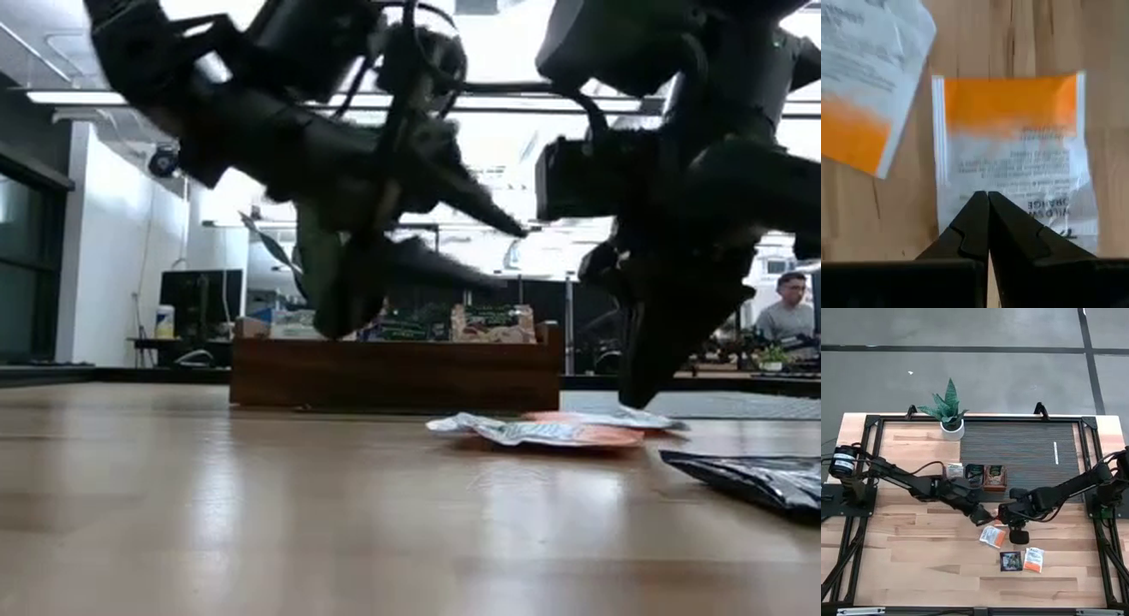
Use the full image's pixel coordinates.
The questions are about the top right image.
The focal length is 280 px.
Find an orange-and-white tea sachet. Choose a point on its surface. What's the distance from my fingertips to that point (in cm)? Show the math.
Where the fingertips would meet: at (991, 202), depth ≈ 10.9 cm
Orange-and-white tea sachet: at (1015, 154), depth ≈ 11.6 cm
Ahead = object depth - fingertip depth = 11.6 - 10.9 = 0.7 cm
Right of the fingertips ≈ 1.1 cm
Down from the fingertips ≈ -1.9 cm
Total distance = √(ahead² + right² + down²) = √(0.7² + 1.1² + (-1.9)²) = 2.3 cm
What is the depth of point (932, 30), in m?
0.117
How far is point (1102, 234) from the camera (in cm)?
12.1
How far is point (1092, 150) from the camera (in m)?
0.120
